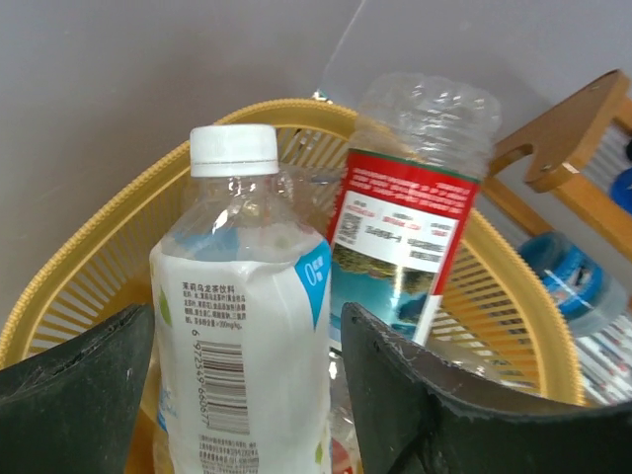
the bin located at [90, 259] is the destination; in depth from the camera, the white-label bottle located at [238, 257] goes farther
In this photo, the way the white-label bottle located at [238, 257] must go, left or right, to reach the red-label bottle located at [408, 212] is right.
Measured against the white-label bottle located at [238, 257], the bin located at [90, 259] falls to the left in the image.
